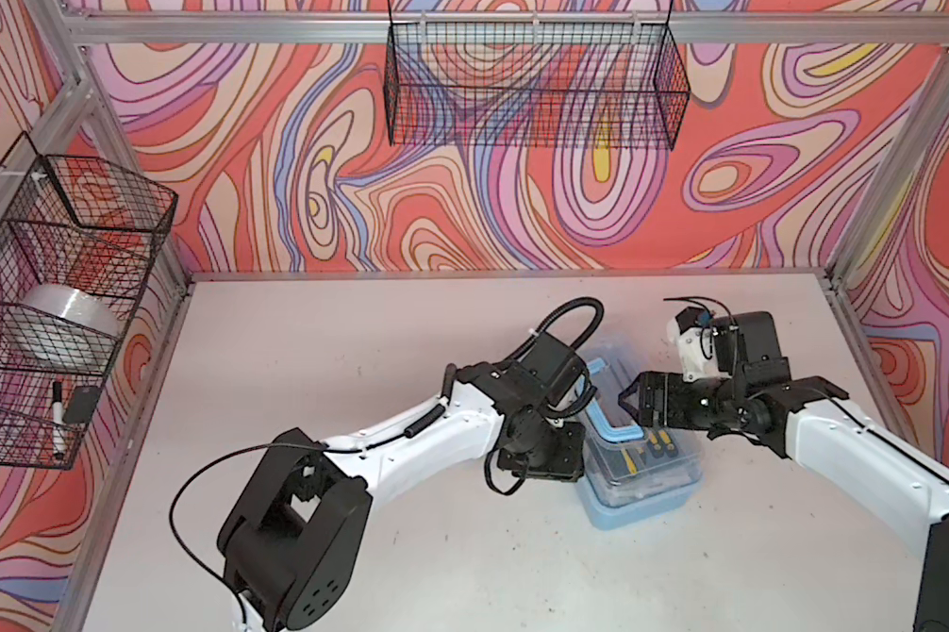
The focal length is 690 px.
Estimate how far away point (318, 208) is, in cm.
117.2
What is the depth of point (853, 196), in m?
1.170
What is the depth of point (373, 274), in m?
1.275
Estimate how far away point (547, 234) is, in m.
1.232
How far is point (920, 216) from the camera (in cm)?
106.9
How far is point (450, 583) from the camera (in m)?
0.898
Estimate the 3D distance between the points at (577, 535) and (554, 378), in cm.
29.0
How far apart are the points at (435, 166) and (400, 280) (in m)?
0.257
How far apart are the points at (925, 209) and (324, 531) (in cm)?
103.3
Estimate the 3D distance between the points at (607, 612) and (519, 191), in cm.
66.8
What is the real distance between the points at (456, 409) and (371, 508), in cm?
14.3
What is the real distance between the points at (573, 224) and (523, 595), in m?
0.634
